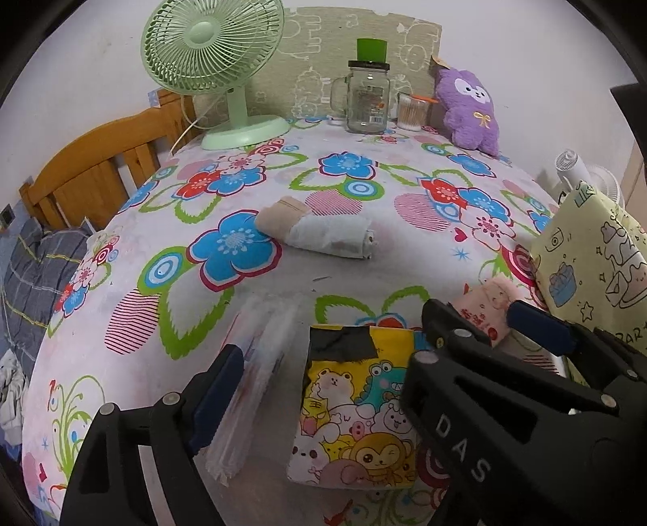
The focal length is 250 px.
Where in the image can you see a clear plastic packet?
(251,384)

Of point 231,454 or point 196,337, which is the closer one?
point 231,454

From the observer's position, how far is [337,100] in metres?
0.438

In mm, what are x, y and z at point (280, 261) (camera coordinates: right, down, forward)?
(-32, -15, 175)

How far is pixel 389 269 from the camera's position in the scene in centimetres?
17.1

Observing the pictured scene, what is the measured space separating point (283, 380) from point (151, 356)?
0.089m

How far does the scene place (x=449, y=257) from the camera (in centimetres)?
18.0

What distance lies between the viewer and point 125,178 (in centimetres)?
49.6

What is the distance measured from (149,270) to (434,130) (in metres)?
0.578

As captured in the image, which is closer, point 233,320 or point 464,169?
point 233,320

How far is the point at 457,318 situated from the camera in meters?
0.095

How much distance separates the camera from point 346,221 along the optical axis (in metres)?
0.171

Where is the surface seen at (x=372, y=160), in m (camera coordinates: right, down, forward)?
(0.060, -0.160, 0.295)

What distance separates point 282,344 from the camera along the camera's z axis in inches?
5.28

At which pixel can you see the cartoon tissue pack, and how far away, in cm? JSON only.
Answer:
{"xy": [360, 409], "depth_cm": 8.9}

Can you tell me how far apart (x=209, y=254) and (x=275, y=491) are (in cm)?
16.8

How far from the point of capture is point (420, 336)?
0.363 feet

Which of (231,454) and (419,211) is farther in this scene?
(419,211)

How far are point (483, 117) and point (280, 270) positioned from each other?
492mm
